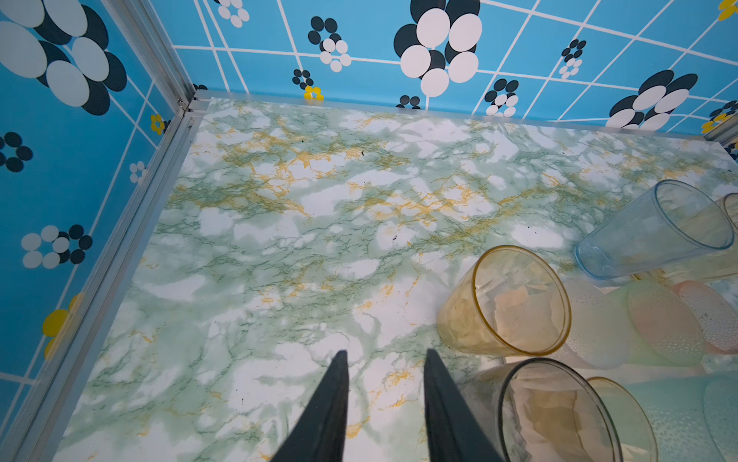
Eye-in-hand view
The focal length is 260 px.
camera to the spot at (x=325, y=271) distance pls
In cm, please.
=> approx. 34 cm
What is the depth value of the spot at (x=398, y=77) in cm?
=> approx. 50 cm
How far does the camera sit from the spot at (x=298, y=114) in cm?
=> approx. 47 cm
